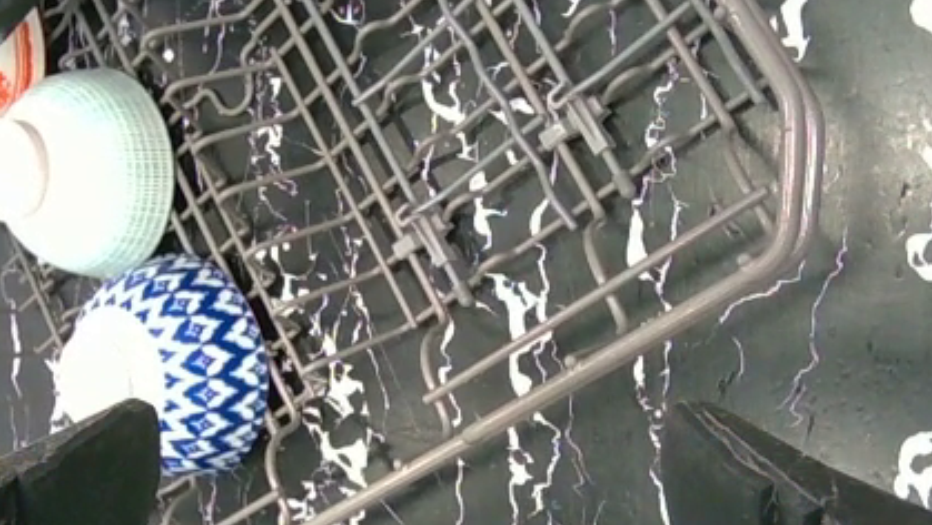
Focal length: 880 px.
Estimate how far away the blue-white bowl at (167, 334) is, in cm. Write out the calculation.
True size ≈ 9.8 cm
Opposite edges: (83, 309), (265, 409)
Size in pixels = √((265 − 83)² + (409 − 309)²) = 208 px
Depth = focal length × true size / size in pixels = 880 × 9.8 / 208 = 41.5 cm
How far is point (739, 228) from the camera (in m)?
0.320
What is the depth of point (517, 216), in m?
0.363
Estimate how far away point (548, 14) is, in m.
0.348
